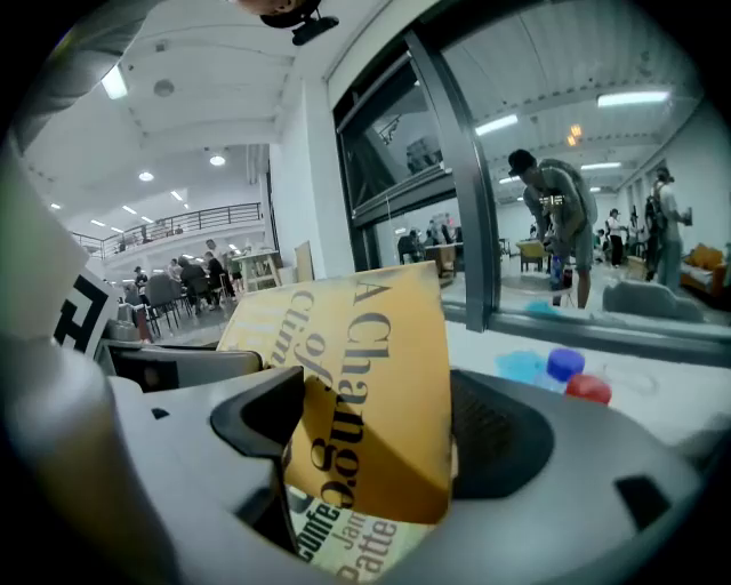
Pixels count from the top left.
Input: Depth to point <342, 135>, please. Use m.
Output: ~1.106 meters
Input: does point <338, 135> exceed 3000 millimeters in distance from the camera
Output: No
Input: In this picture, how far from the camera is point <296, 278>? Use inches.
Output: ~82.4 inches
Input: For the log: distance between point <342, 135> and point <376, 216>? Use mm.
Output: ~820 millimeters
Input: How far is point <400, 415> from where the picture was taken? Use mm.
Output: ~69 millimeters
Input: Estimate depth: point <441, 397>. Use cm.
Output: ~6.8 centimeters
